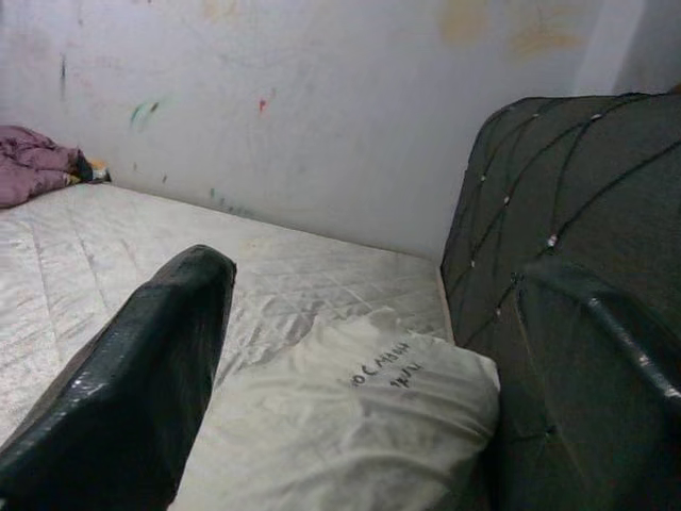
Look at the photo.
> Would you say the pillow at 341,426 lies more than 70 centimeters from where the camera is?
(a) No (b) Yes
a
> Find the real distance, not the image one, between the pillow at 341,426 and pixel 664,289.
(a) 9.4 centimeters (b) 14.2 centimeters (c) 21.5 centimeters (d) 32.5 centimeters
d
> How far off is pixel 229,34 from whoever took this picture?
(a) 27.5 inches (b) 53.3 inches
b
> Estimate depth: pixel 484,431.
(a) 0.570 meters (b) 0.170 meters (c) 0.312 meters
a
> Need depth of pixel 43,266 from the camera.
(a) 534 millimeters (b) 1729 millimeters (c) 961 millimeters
c
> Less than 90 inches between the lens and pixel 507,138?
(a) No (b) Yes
b
